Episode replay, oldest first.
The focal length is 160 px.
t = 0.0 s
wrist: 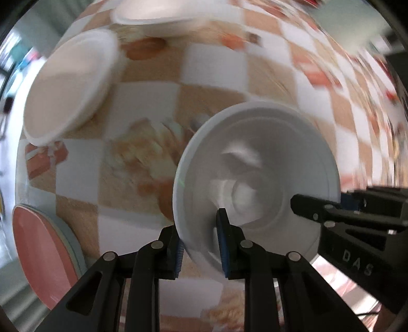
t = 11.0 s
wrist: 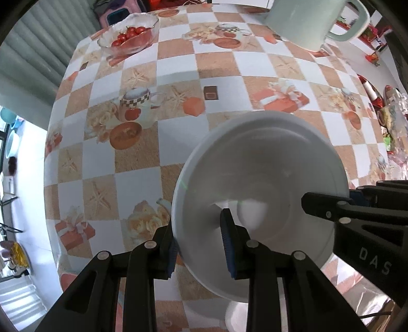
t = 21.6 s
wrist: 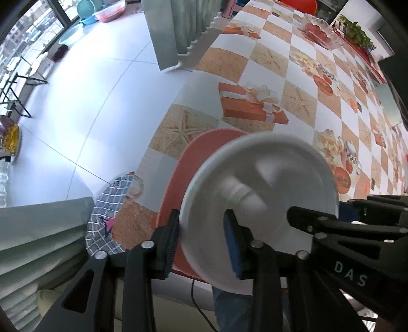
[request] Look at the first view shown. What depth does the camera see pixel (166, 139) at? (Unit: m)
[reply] 0.137 meters
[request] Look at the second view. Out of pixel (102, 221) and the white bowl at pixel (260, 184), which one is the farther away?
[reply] pixel (102, 221)
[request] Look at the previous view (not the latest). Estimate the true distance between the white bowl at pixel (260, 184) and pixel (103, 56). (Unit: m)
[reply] 0.392 meters
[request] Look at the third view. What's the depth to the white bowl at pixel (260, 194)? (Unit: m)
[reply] 0.135 meters
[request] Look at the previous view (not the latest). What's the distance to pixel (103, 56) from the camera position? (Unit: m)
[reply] 0.241 meters
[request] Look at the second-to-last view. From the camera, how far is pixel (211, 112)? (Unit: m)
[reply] 0.209 meters
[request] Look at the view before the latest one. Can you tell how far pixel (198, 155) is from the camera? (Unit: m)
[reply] 0.091 meters
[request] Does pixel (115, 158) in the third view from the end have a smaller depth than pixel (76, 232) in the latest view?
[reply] yes
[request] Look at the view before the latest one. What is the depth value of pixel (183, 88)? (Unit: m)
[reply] 0.216 meters
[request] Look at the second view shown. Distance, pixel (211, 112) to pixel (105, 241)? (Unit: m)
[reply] 0.236 meters
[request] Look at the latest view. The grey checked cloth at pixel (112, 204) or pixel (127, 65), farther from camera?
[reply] pixel (127, 65)
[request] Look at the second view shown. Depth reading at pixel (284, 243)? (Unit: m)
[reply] 0.121 meters
